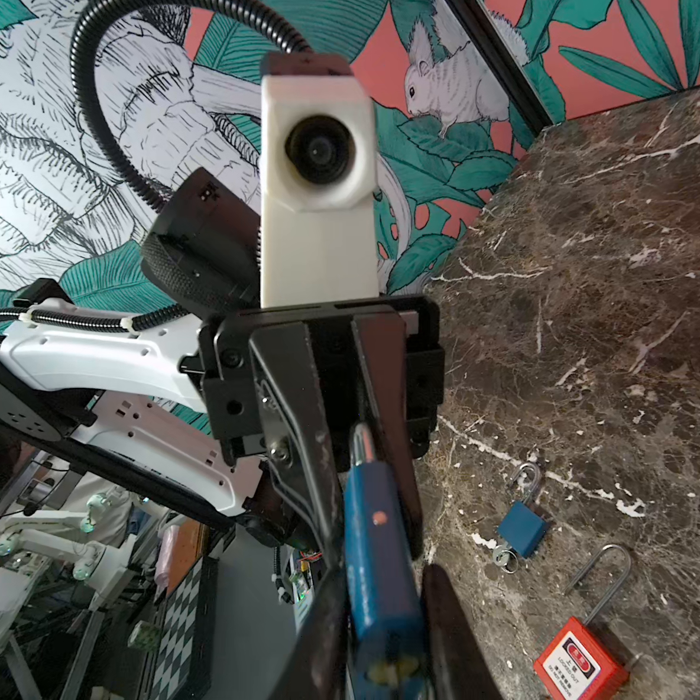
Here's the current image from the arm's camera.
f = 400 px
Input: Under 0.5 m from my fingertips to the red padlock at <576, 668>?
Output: yes
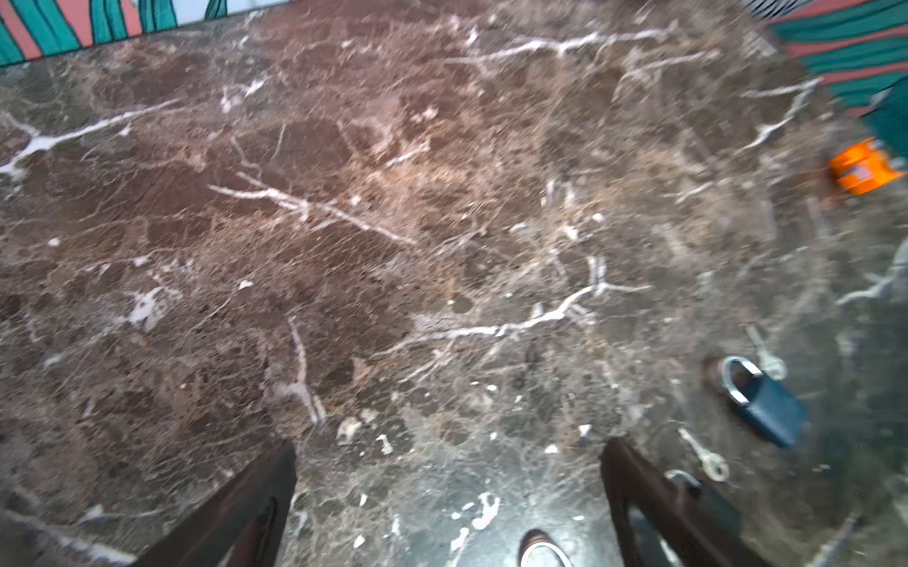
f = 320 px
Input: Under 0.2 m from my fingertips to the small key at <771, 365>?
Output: no
